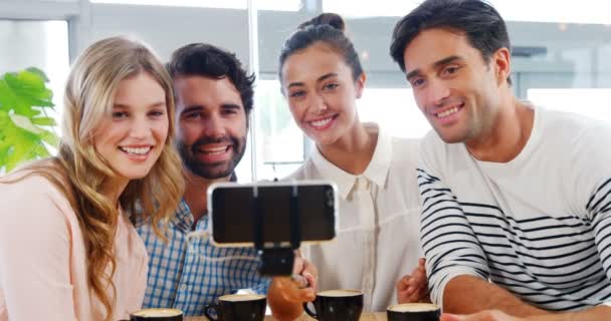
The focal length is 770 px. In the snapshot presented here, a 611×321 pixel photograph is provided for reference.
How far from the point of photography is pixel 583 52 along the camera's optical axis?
3850mm

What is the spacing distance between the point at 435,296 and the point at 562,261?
0.28 metres

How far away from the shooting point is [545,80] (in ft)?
12.0

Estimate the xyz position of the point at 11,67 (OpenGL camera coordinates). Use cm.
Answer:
(-137, 43, -361)

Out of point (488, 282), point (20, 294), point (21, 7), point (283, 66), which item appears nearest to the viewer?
point (20, 294)

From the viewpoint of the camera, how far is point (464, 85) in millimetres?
1736

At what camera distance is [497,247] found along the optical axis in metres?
1.70

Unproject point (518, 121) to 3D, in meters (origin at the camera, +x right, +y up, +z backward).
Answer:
(0.48, 0.09, -1.75)

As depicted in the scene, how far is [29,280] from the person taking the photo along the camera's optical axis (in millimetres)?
1362

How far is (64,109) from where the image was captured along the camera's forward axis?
155 cm

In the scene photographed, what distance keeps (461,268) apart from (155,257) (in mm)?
699

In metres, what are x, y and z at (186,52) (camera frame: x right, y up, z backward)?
(-0.29, 0.27, -1.90)

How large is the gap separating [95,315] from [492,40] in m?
1.06

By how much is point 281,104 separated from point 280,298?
133 cm

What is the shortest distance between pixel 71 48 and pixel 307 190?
2.99m

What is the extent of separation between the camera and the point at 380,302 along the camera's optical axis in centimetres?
195

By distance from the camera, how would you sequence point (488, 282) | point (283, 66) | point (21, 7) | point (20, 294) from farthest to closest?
point (21, 7) > point (283, 66) > point (488, 282) > point (20, 294)

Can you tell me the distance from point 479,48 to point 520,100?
174 millimetres

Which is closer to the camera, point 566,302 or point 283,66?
point 566,302

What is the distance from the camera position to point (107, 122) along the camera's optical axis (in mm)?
1521

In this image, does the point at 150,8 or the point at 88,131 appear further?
the point at 150,8

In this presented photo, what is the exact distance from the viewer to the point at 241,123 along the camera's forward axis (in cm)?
190
